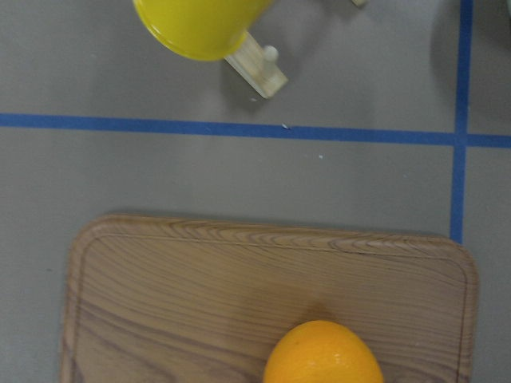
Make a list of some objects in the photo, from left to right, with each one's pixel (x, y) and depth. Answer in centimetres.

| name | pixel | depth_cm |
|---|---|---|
| brown wooden tray | [153, 300] | 26.5 |
| yellow cup | [196, 29] | 20.0 |
| orange fruit | [319, 351] | 22.5 |

